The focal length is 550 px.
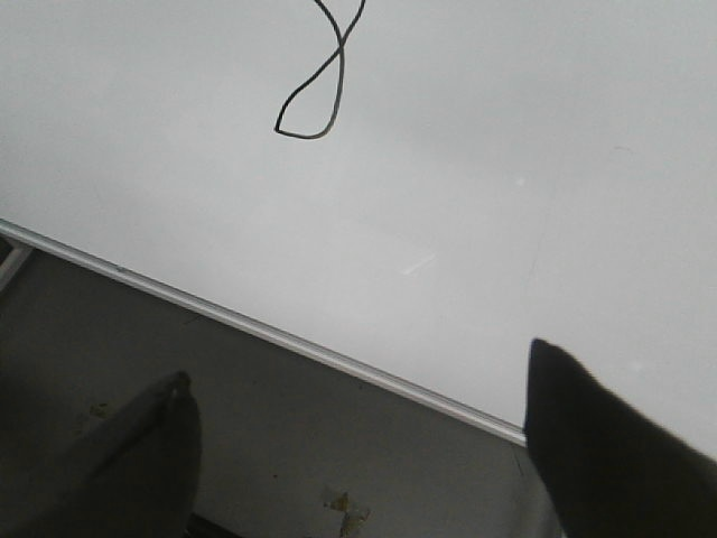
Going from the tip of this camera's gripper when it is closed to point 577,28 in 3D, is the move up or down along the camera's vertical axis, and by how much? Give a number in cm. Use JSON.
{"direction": "up", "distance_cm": 16.3}

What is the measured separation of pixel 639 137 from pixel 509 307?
0.149 metres

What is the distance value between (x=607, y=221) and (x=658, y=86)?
87 millimetres

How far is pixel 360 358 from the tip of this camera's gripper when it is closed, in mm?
379

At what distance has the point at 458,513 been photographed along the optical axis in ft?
3.620

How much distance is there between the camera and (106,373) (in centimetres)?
123.0

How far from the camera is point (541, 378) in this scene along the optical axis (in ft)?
0.348

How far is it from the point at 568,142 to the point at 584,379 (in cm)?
28.2

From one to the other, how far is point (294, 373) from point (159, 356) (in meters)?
0.306

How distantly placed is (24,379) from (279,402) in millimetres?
565

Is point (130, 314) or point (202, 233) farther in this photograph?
point (130, 314)

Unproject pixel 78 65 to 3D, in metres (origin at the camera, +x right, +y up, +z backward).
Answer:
(-0.220, 0.152, -0.444)

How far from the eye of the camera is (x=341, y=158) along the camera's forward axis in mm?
409

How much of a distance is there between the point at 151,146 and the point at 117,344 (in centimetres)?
92.8

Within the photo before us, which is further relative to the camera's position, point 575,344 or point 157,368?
point 157,368

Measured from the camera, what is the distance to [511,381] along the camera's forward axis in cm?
44.8

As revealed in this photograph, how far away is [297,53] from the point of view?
383mm

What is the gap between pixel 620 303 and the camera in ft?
1.271

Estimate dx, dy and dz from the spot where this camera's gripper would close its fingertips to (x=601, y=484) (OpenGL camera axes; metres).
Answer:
(0.035, -0.003, 0.031)

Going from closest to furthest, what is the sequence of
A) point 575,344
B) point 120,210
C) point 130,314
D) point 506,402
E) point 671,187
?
point 671,187 < point 575,344 < point 506,402 < point 120,210 < point 130,314

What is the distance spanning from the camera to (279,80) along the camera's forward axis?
397 millimetres

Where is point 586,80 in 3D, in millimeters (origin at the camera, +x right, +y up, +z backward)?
(138, 105, -331)

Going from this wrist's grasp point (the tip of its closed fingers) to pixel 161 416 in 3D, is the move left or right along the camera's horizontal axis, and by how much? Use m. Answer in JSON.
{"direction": "left", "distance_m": 0.036}

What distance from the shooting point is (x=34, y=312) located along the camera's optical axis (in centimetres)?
129.1

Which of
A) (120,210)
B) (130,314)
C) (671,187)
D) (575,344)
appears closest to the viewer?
(671,187)

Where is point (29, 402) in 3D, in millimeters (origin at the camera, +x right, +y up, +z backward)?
(-701, -316, -1199)

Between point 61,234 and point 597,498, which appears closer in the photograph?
point 597,498
